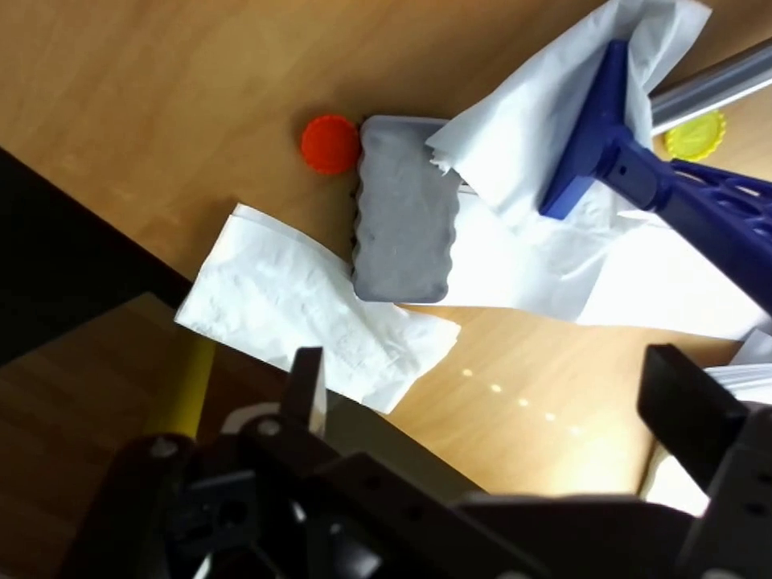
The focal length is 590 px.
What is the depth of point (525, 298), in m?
0.385
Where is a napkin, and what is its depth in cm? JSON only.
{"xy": [316, 297], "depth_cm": 37.0}
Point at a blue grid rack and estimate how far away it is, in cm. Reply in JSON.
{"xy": [757, 248], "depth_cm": 20.9}
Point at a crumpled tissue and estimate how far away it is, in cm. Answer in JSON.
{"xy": [511, 137], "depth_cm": 31.3}
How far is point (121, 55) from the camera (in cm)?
28.7
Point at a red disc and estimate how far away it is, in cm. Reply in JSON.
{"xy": [330, 143], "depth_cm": 31.7}
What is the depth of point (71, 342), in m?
1.266
